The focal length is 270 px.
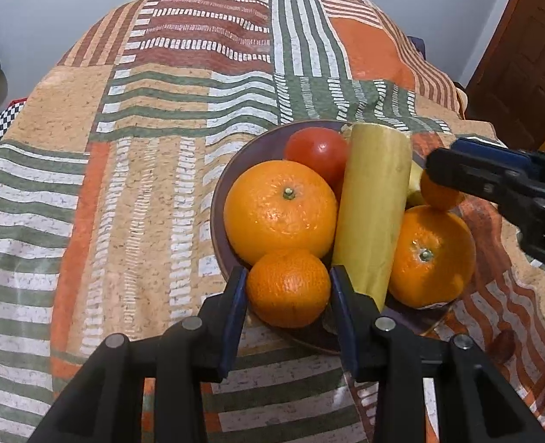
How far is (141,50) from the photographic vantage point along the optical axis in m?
0.24

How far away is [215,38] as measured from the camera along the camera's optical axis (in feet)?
0.88

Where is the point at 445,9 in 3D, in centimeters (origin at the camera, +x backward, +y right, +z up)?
(-96.1, 103.4, 128.2)

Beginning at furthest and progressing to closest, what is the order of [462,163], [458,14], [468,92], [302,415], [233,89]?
[468,92]
[458,14]
[233,89]
[302,415]
[462,163]

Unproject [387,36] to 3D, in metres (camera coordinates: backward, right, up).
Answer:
(-0.358, 0.200, 0.329)

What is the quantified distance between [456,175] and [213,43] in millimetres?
301

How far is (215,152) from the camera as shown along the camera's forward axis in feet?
0.70

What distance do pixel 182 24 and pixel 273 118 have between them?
19.2 centimetres

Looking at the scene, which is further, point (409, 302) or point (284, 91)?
point (284, 91)

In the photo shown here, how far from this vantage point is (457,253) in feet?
0.40

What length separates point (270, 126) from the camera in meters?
0.24

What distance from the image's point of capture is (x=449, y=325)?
14.0cm

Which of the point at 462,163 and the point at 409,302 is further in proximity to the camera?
the point at 409,302

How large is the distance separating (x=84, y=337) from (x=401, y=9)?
1.70 m

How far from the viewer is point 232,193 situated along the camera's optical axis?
0.14 meters

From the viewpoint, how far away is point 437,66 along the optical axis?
138.9 centimetres

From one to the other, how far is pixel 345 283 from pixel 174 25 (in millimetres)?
349

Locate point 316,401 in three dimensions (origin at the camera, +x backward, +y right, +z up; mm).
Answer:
(-121, 22, -100)

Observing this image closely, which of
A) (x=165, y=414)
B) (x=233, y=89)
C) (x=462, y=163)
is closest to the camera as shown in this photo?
(x=165, y=414)

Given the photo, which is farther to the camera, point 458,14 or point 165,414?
point 458,14

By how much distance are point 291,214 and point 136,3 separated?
0.40 meters

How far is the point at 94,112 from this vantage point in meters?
0.21

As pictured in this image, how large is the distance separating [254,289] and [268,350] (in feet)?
0.18
